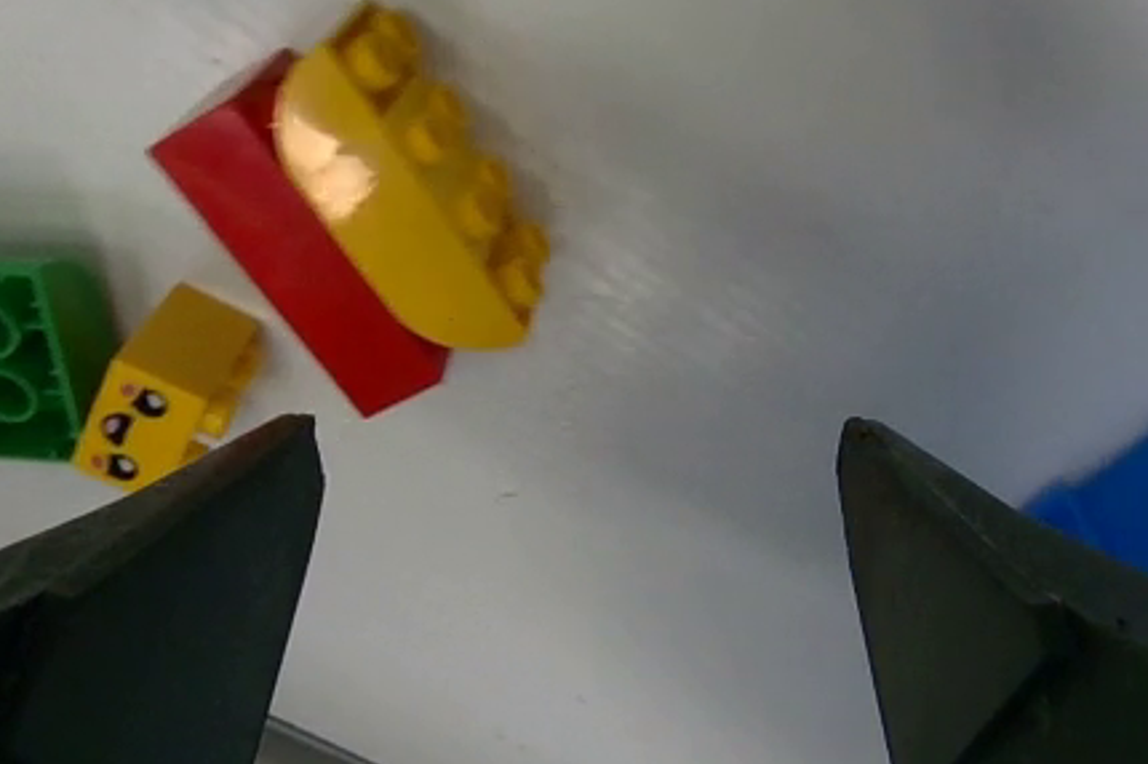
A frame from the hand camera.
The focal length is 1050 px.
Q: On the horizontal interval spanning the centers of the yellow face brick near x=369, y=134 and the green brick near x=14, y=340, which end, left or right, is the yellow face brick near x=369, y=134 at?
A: right
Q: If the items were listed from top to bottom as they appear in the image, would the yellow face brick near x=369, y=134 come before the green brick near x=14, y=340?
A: yes
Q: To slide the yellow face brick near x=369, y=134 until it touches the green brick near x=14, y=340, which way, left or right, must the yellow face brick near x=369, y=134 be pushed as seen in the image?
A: left
